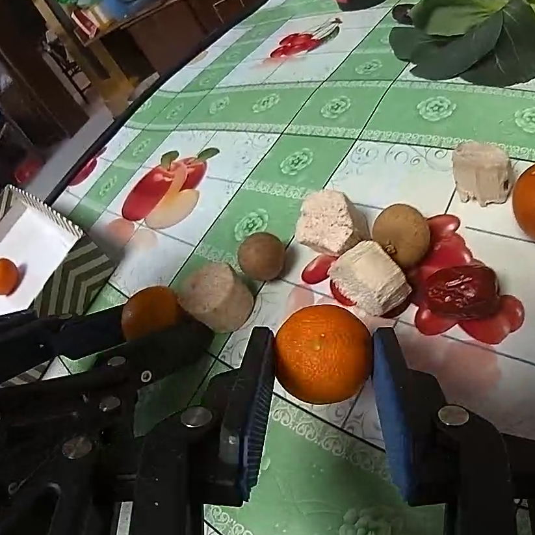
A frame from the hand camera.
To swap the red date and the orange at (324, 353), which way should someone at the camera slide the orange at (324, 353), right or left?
Right.
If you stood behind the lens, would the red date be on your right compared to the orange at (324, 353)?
Yes.
